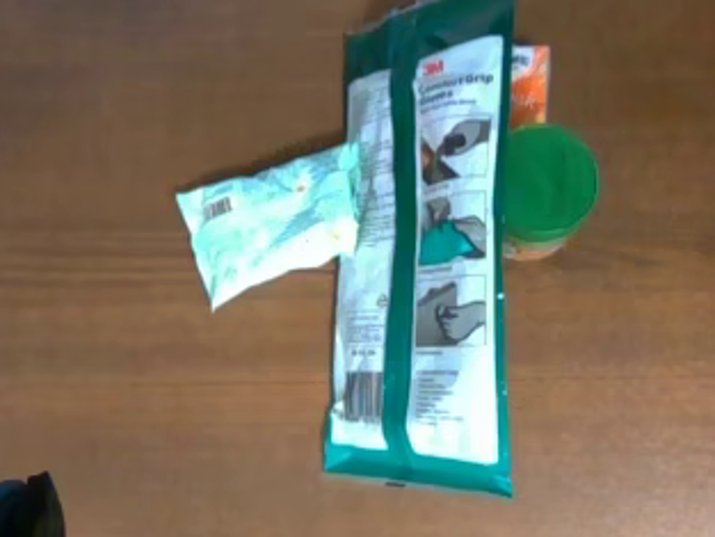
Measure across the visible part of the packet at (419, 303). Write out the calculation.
Actual size ≈ 29.9 cm
Opposite edges: (419, 482), (421, 5)
Size in pixels = √((421 − 419)² + (482 − 5)²) = 477 px
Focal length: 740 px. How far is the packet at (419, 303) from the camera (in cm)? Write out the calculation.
Depth = focal length × actual size ÷ size in pixels = 740 × 29.9 ÷ 477 = 46.4 cm
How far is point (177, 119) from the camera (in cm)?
52.8
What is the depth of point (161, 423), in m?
0.49
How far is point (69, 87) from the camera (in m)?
0.54
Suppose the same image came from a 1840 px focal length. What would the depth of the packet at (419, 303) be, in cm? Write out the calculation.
Depth = focal length × actual size ÷ size in pixels = 1840 × 29.9 ÷ 477 = 115.3 cm
